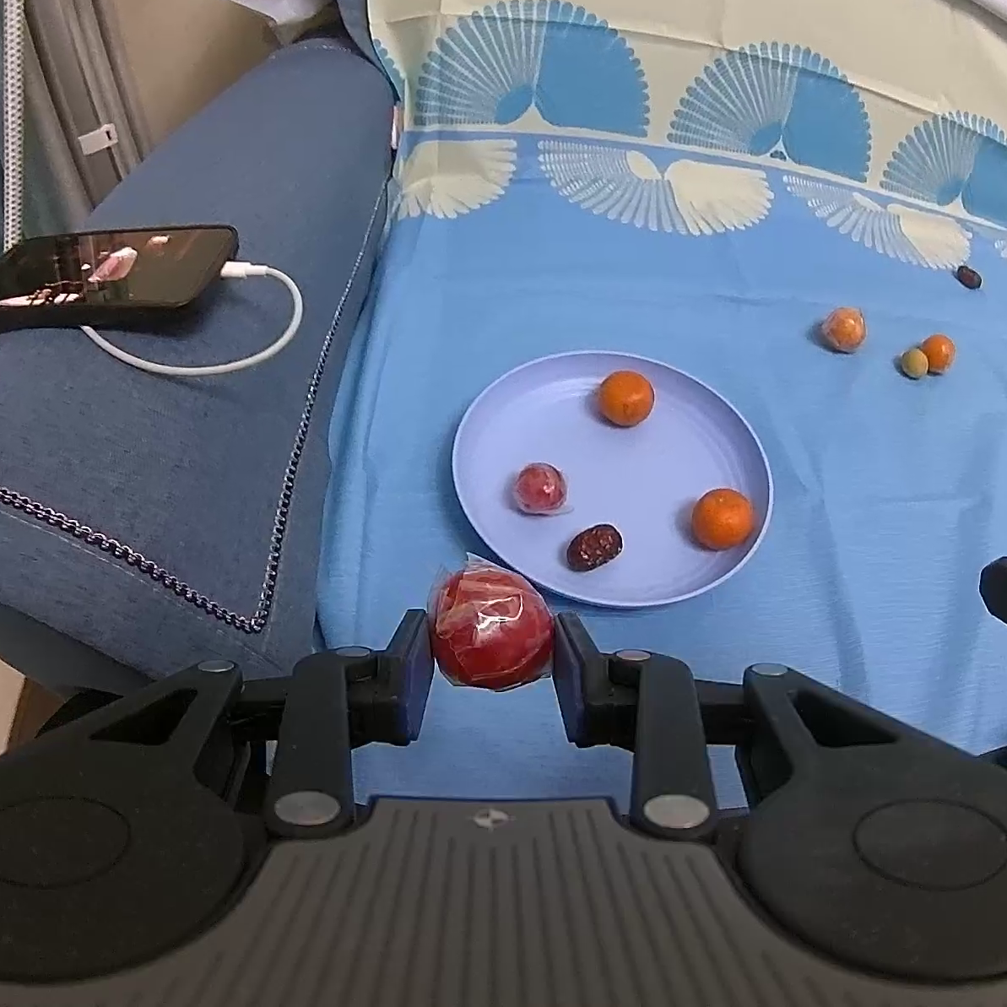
**In the picture, is the phone further left or further right than the dark red date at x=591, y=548?**
Left

**Considering only the image's vertical axis, to reach the denim-blue cushion at x=103, y=506, which way does the phone need to move?**
Down

**The red fruit at x=539, y=486: which way does the denim-blue cushion at x=103, y=506 have to move to get there, right or left?**
Right

